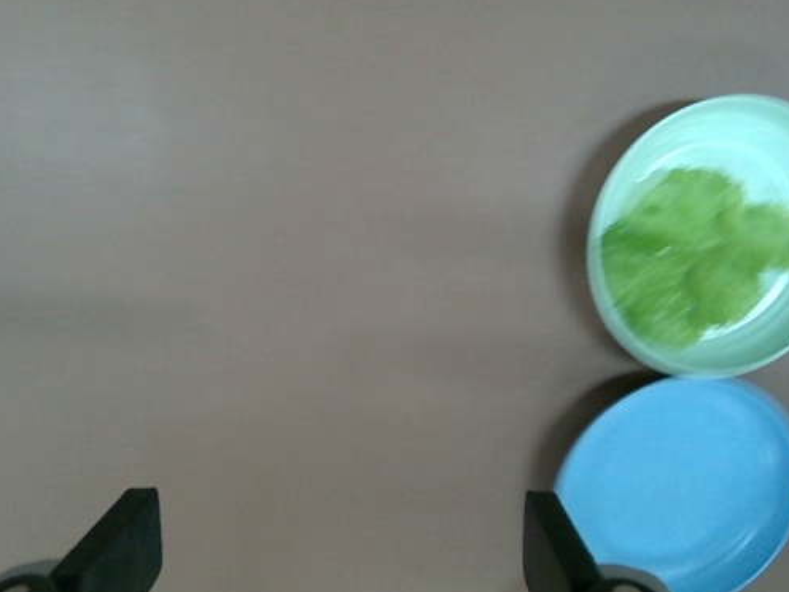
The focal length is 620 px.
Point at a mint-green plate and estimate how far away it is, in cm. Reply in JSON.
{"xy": [754, 137], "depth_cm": 43.4}
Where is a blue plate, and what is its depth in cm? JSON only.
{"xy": [681, 487], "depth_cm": 48.0}
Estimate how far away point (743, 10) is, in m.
0.428
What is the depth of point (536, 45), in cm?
42.0
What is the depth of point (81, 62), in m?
0.397
